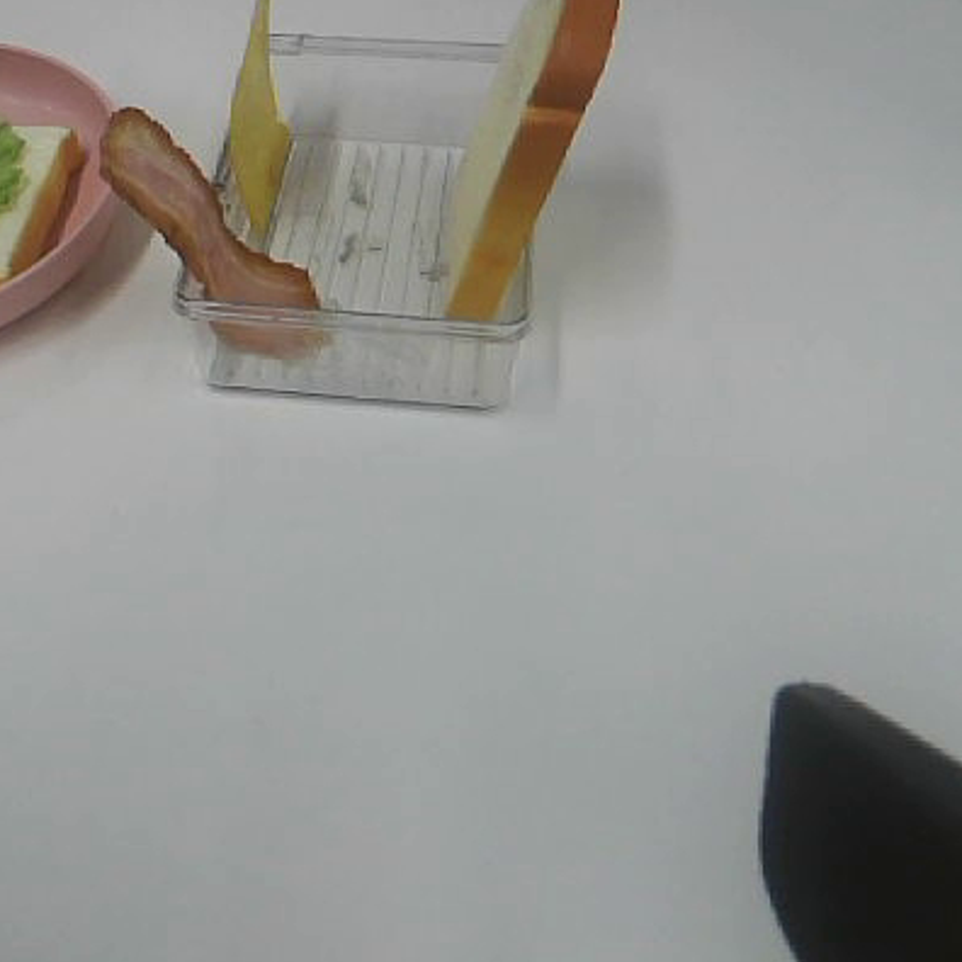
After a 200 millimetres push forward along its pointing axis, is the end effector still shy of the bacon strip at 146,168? Yes.
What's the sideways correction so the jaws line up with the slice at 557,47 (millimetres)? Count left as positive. -84
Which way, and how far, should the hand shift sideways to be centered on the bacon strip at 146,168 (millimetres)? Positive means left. 56
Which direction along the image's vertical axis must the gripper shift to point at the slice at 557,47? up
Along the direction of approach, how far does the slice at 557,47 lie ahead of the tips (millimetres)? 324
